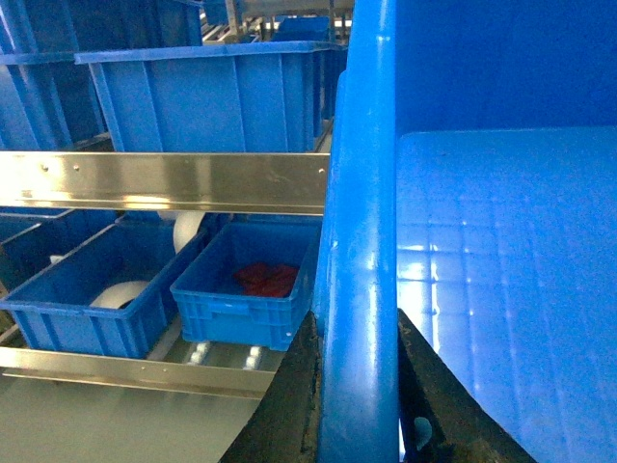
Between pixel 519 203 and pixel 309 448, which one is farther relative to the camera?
pixel 519 203

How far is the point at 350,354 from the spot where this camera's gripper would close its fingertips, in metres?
0.02

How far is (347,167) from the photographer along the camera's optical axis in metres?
0.10

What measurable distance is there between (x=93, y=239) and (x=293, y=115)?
0.95 metres

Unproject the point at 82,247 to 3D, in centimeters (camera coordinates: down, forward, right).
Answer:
(2.0, 117.3, -71.1)

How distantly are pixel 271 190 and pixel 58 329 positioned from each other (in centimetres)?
72.5

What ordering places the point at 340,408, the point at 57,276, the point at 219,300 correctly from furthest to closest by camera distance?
the point at 57,276, the point at 219,300, the point at 340,408

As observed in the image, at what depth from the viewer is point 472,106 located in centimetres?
28.5

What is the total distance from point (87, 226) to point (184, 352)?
2.154ft

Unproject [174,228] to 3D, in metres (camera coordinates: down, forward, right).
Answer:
(-0.041, 1.258, -0.464)

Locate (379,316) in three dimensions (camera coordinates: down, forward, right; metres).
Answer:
(0.016, 0.083, 0.013)

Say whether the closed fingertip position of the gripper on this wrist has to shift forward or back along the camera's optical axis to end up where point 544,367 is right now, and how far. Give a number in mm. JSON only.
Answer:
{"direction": "forward", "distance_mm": 114}

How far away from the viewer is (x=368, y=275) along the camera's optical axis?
89mm

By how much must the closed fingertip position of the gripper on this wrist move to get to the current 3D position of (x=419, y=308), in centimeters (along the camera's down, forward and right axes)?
(1.9, 13.9, 5.3)

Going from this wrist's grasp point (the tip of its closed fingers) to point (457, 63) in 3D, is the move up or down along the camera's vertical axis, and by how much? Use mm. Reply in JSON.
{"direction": "up", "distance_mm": 139}

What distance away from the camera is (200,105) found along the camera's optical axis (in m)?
0.58

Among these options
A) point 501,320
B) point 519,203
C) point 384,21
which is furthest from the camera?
point 519,203

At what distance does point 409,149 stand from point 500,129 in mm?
71

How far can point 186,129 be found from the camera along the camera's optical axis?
608 millimetres

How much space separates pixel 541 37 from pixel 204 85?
46.2cm

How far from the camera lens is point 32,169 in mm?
620

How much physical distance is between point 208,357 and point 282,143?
66.6cm

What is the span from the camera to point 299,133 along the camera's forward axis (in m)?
0.58

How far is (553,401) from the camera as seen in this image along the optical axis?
0.670 ft

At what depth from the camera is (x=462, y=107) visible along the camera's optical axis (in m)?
0.29

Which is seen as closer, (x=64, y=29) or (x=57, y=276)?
(x=64, y=29)

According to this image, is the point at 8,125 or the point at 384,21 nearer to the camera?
the point at 384,21
